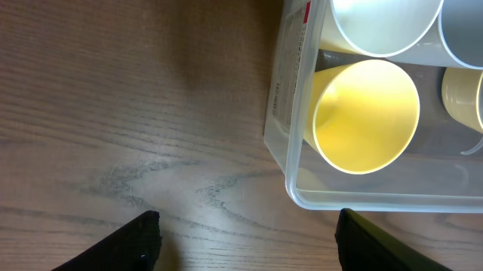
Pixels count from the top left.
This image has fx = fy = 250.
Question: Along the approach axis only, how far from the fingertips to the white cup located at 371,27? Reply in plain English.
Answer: Only counting the approach direction, the white cup located at 371,27 is forward of the fingertip plane by 9.6 centimetres.

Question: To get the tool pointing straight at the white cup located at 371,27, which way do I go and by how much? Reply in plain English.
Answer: Aiming the tool tip at the white cup located at 371,27 without moving forward requires 8.1 centimetres to the right and 6.6 centimetres up.

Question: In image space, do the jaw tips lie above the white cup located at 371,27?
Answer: No.

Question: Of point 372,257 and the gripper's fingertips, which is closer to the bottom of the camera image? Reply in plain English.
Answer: Point 372,257 is closer to the bottom edge than the gripper's fingertips.

